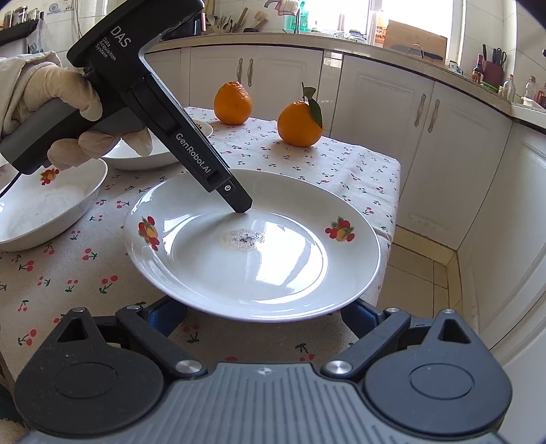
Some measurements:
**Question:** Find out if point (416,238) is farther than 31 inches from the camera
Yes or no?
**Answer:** Yes.

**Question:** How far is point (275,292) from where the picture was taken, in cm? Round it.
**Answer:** Roughly 15 centimetres.

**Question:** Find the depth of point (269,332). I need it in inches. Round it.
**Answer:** Roughly 6 inches.

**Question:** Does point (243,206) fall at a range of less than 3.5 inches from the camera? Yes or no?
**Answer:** No.

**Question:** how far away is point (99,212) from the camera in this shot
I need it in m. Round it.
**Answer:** Roughly 0.22 metres.

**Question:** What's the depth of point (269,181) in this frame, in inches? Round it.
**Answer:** Roughly 9 inches.

